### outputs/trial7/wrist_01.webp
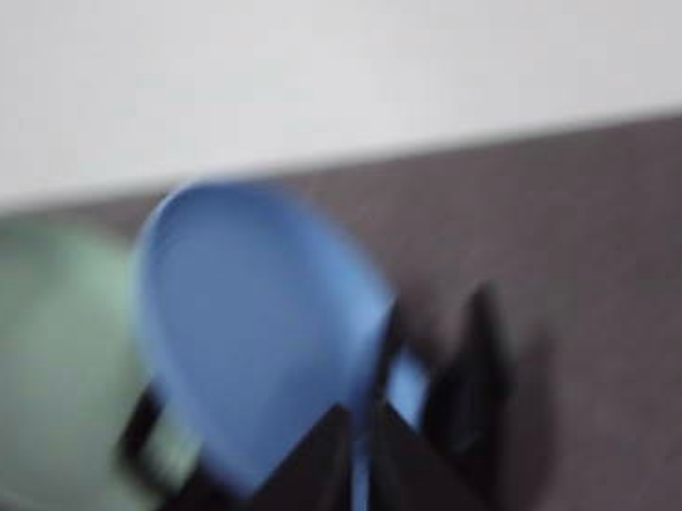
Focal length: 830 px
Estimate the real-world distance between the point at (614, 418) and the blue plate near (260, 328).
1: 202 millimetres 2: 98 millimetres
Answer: 1: 202 millimetres
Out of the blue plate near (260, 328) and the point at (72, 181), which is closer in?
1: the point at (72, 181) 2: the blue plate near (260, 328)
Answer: 2: the blue plate near (260, 328)
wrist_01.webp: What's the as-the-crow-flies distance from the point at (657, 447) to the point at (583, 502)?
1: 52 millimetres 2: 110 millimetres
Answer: 1: 52 millimetres
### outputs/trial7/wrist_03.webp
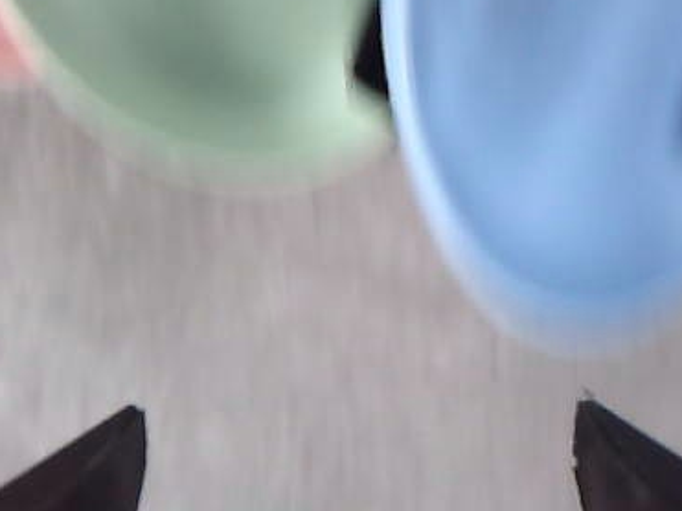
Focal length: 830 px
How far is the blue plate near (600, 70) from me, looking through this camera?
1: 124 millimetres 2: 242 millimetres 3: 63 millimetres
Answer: 2: 242 millimetres
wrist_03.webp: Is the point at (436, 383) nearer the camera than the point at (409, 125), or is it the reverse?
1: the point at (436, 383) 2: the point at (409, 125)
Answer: 2: the point at (409, 125)
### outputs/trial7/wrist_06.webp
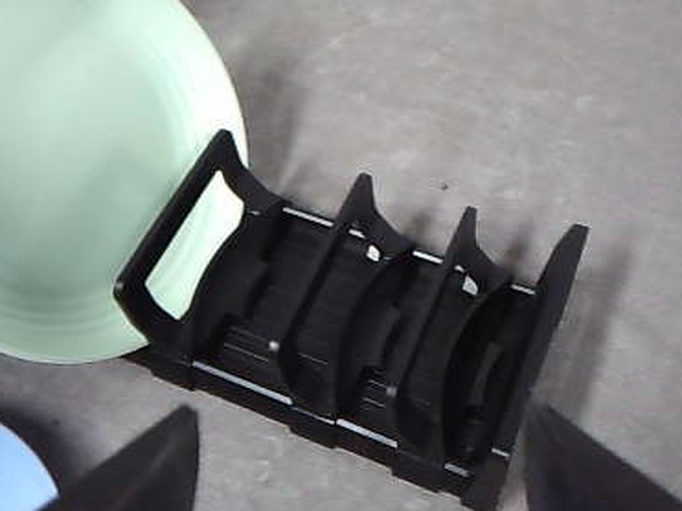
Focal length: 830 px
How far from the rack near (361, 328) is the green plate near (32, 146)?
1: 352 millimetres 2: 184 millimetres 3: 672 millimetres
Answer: 2: 184 millimetres
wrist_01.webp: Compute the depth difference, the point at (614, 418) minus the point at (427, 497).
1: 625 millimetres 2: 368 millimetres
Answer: 2: 368 millimetres
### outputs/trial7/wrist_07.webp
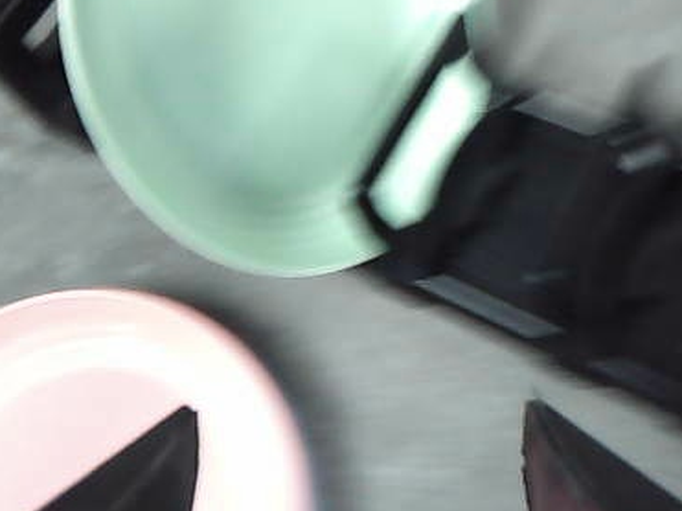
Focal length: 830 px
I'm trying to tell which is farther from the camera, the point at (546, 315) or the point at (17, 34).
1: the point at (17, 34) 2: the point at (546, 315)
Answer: 1: the point at (17, 34)
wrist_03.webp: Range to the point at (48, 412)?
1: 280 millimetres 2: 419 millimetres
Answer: 2: 419 millimetres
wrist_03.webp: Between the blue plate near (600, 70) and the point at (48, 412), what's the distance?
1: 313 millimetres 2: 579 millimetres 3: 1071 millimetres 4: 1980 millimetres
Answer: 1: 313 millimetres
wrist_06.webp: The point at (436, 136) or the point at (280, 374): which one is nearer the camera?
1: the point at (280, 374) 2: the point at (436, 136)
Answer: 1: the point at (280, 374)
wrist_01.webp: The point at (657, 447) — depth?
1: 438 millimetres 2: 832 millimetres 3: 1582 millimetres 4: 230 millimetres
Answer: 1: 438 millimetres
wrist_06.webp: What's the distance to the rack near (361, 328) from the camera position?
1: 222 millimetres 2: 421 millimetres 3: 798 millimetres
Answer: 2: 421 millimetres
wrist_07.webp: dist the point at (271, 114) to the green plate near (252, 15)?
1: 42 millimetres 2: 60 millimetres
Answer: 1: 42 millimetres
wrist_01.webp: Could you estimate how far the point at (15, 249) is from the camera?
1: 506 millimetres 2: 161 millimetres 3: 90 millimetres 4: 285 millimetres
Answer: 1: 506 millimetres
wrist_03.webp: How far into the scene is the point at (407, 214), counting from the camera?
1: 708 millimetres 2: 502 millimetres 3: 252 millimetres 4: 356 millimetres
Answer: 4: 356 millimetres
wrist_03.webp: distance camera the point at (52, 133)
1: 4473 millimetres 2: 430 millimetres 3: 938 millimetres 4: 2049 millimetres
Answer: 2: 430 millimetres
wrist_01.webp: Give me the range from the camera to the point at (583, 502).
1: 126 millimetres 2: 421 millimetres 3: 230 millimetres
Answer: 2: 421 millimetres
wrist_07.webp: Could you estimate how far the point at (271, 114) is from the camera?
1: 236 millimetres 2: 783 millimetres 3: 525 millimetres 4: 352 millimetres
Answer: 4: 352 millimetres
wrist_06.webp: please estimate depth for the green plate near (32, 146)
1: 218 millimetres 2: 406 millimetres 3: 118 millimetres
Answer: 2: 406 millimetres
